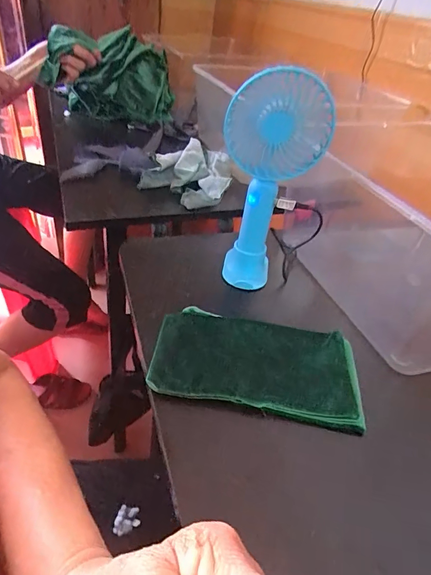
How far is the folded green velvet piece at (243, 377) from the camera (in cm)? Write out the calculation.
Edge pixels: (155, 344), (359, 386)
Real size ≈ 19.1 cm
Size in the image = √((359 − 155)² + (386 − 344)²) = 208 px
Focal length ≈ 380 px
Depth = focal length × real size ÷ size in the image = 380 × 19.1 ÷ 208 = 34.9 cm
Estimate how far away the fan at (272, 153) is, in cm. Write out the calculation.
Edge pixels: (317, 76), (223, 280)
Real size ≈ 23.3 cm
Size in the image = √((317 − 223)² + (280 − 76)²) = 225 px
Depth = focal length × real size ÷ size in the image = 380 × 23.3 ÷ 225 = 39.4 cm
